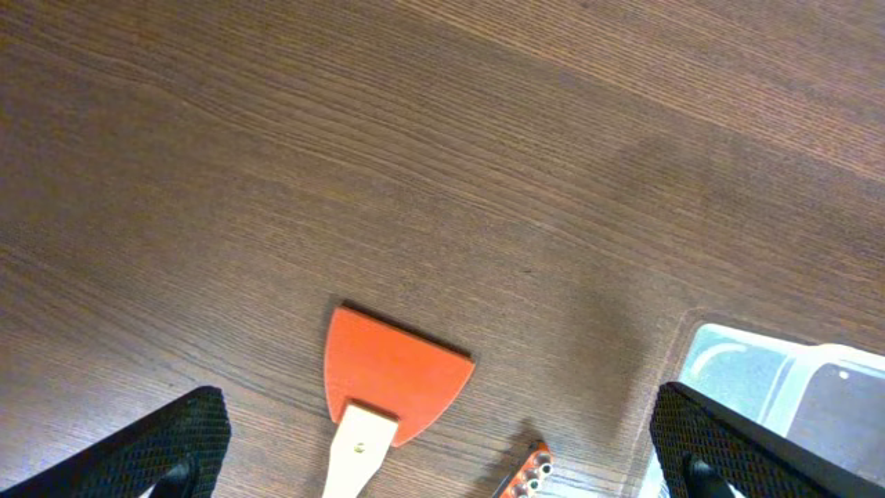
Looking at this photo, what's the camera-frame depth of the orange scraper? 292 millimetres
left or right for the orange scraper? left
